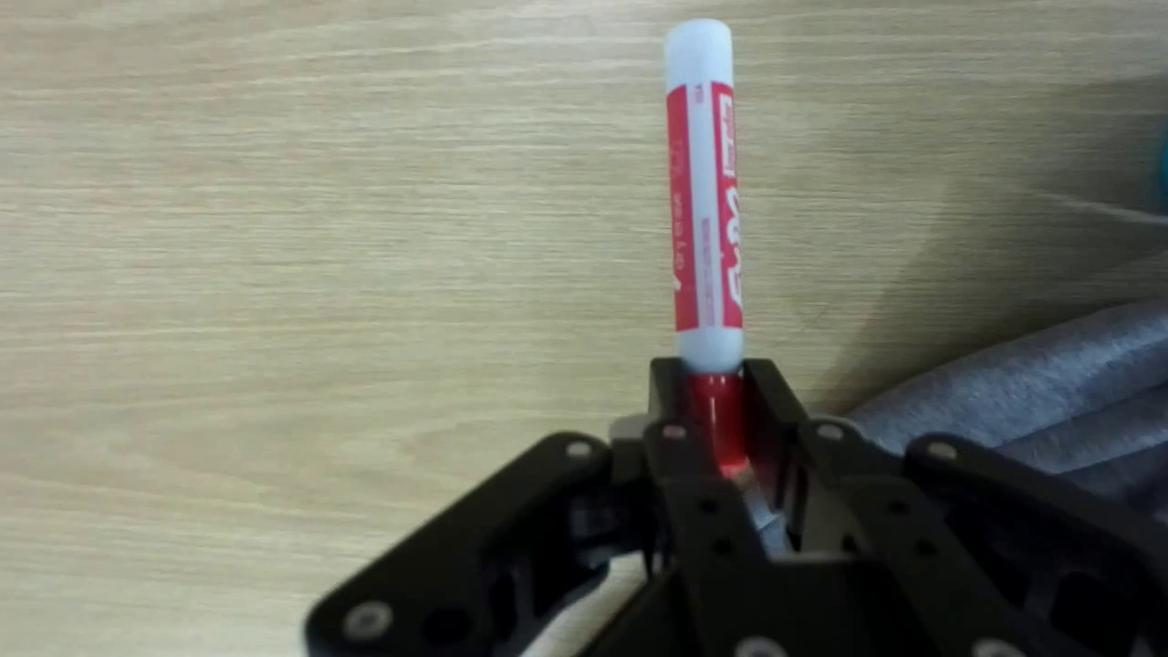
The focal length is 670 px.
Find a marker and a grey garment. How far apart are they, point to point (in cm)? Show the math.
Marker: pixel (699, 48), depth ≈ 16.7 cm
Grey garment: pixel (1056, 398), depth ≈ 25.7 cm
Offset across the image ≈ 17.9 cm
Depth offset = 25.7 − 16.7 = 9.0 cm
Straight-line distance = √(offset across the image² + depth offset²) = √(17.9² + 9.0²) = 20.0 cm
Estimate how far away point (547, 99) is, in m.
0.260
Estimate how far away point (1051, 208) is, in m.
0.266
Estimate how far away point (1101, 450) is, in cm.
25.6
